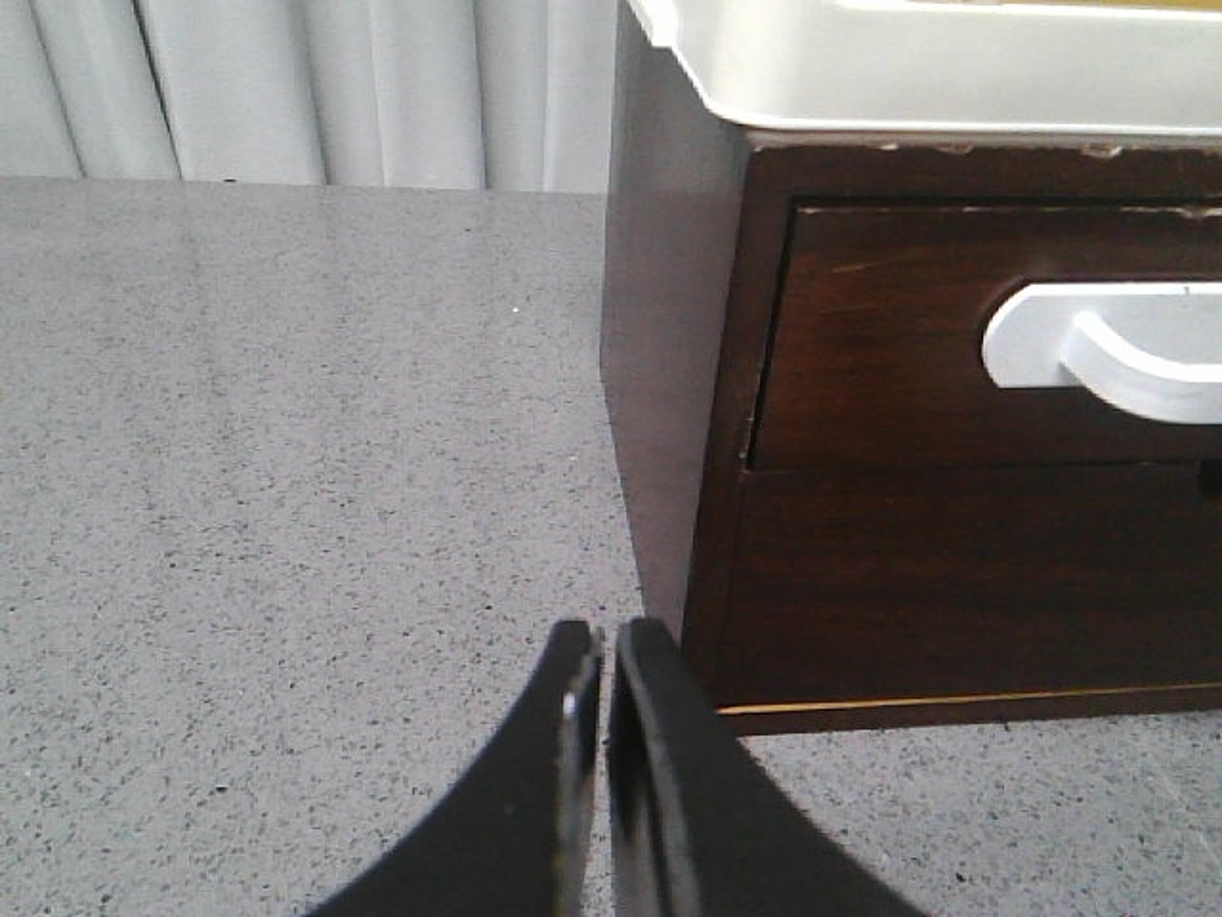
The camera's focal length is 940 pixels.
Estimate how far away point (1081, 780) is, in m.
0.321
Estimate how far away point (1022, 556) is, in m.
0.292
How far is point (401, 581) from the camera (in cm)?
38.2
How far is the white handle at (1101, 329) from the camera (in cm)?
23.7
